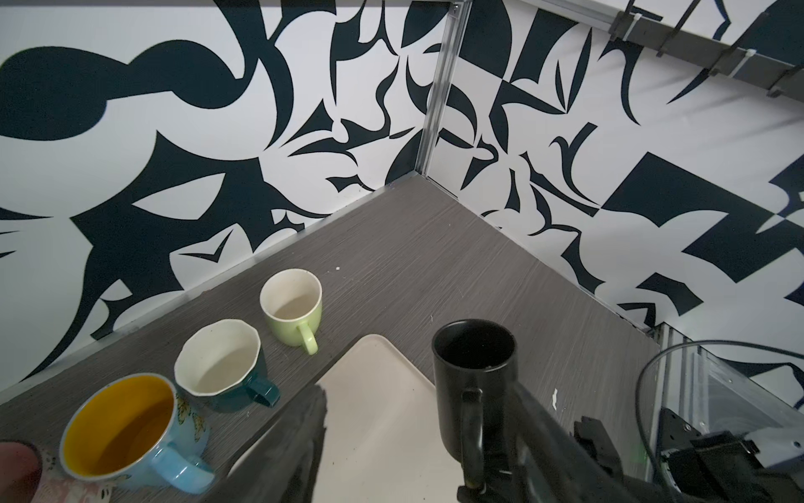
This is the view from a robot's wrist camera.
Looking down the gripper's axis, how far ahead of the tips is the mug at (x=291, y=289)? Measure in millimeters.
307 millimeters or so.
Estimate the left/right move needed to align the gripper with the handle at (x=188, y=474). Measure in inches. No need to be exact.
Should be 8 inches left.
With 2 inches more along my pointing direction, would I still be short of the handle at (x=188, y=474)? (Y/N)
Y
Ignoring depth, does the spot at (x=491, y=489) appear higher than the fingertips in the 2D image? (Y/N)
N.
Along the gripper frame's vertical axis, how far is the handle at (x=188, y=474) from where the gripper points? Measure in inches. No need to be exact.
Move the gripper 9 inches down.
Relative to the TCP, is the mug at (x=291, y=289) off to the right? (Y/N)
N
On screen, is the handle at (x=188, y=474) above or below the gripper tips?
The handle at (x=188, y=474) appears below the gripper tips in the photo.
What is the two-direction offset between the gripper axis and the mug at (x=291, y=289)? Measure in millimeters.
The gripper should go 187 millimeters left and 175 millimeters down.
